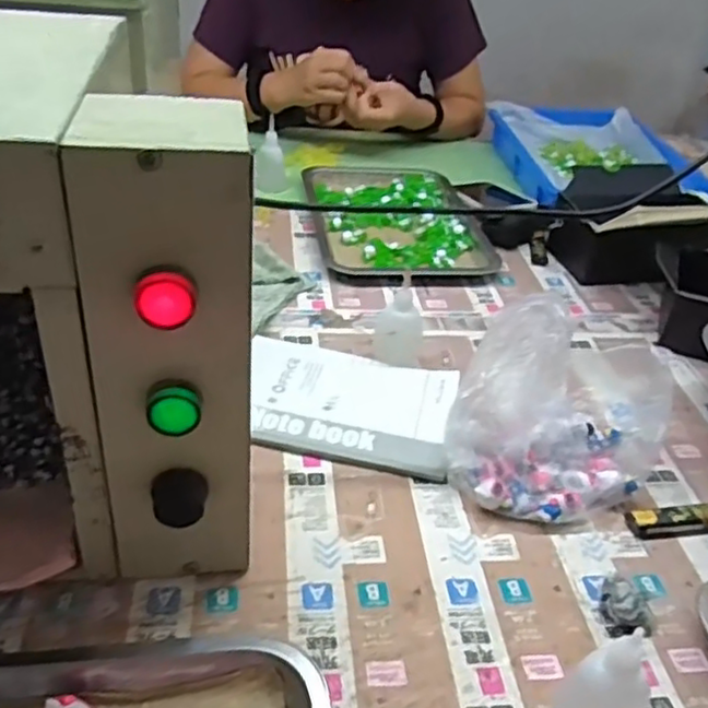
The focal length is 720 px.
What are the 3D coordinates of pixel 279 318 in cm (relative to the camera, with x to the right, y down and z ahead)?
(-7.4, -3.5, 71.9)

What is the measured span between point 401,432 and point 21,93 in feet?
1.212

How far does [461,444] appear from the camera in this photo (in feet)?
1.824

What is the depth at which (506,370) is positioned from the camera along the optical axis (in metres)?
0.554

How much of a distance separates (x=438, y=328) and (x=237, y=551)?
14.09 inches

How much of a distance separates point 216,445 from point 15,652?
0.162 metres

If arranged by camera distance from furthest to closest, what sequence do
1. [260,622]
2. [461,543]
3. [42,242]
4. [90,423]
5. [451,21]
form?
1. [451,21]
2. [461,543]
3. [260,622]
4. [90,423]
5. [42,242]

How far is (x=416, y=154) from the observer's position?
112.3cm

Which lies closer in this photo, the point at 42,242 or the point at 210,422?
the point at 42,242

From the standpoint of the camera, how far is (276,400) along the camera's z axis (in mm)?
602

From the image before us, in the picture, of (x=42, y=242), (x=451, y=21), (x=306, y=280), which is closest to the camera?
(x=42, y=242)

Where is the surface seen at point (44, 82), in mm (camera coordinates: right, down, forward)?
(-155, -136, 362)

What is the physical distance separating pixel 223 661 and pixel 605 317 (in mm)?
546

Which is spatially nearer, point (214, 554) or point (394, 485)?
point (214, 554)

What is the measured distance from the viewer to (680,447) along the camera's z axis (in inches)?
24.37

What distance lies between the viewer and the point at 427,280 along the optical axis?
813 millimetres

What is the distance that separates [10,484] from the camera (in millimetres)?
492

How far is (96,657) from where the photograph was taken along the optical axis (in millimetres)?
409

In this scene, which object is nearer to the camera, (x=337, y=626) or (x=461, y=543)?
(x=337, y=626)

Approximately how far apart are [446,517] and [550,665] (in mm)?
125

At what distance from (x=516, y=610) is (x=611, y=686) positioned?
102 millimetres

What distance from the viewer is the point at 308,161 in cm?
103.6

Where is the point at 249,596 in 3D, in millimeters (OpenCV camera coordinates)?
(-66, 152, 456)
